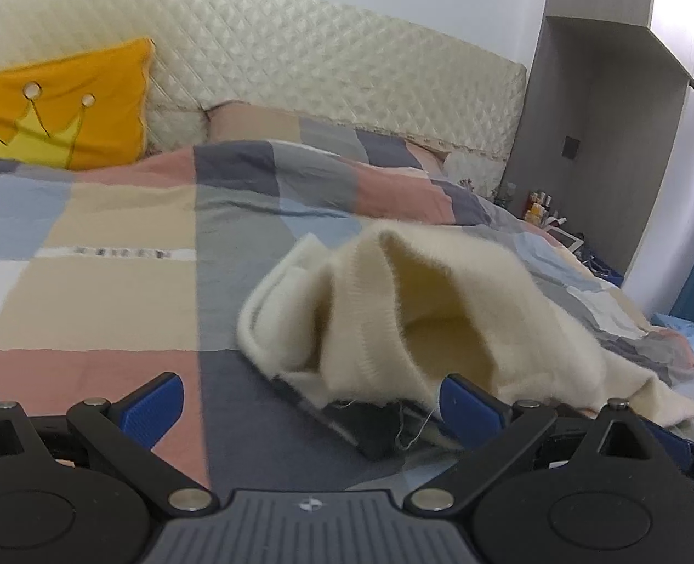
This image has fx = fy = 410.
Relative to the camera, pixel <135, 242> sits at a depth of 21.1 in.
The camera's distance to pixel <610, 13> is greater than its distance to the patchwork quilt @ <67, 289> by 19.4 in.
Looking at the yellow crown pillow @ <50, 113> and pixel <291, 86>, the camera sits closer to the yellow crown pillow @ <50, 113>.
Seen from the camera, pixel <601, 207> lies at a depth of 54.7 in.
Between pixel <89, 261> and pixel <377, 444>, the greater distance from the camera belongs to pixel <89, 261>.
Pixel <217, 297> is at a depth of 17.6 in.
